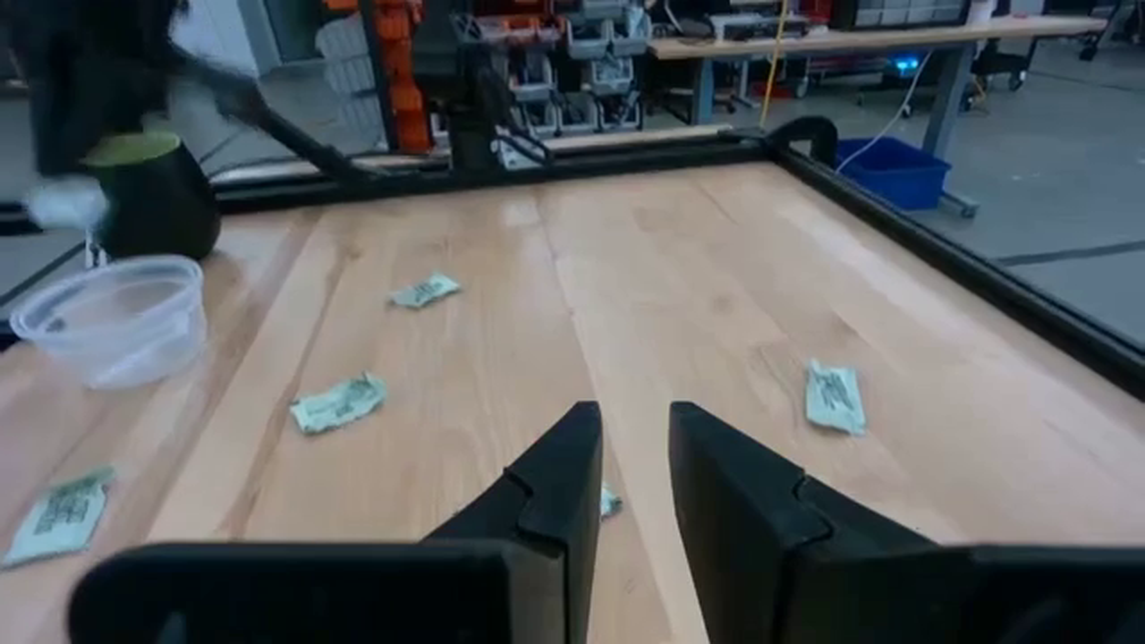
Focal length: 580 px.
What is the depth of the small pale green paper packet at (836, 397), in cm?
32.8
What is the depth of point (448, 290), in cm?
47.1
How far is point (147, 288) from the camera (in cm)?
42.4
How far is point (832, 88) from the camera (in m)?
4.49
